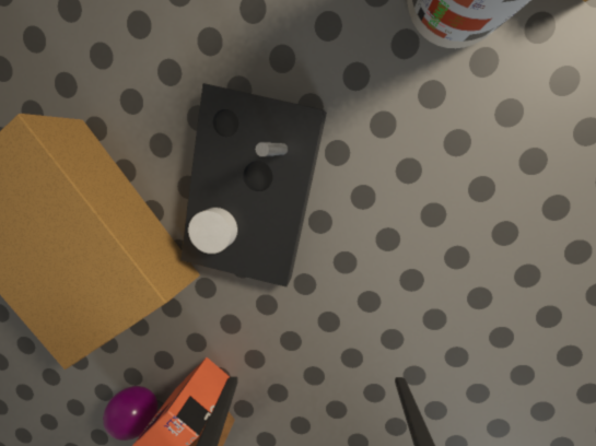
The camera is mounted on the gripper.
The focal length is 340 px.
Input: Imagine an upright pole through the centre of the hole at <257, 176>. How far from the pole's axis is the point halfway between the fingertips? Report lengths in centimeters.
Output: 11 cm
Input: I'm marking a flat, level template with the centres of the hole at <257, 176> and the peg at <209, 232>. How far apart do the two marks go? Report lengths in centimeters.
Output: 5 cm
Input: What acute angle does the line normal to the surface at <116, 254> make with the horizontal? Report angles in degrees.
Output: 90°
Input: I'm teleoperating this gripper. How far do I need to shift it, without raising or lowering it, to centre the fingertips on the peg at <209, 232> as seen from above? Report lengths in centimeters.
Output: 10 cm
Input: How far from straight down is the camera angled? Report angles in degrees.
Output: 16°
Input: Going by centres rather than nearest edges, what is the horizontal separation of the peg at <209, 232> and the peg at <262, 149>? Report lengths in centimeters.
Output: 7 cm
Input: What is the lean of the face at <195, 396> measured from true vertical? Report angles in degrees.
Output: 0°
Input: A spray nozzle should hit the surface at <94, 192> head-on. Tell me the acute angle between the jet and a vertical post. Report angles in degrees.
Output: 90°
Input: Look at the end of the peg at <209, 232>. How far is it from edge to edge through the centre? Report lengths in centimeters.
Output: 3 cm
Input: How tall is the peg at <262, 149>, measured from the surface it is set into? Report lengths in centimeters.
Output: 5 cm
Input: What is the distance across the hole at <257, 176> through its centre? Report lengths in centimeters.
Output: 2 cm
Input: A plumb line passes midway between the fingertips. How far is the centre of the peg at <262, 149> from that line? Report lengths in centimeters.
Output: 12 cm
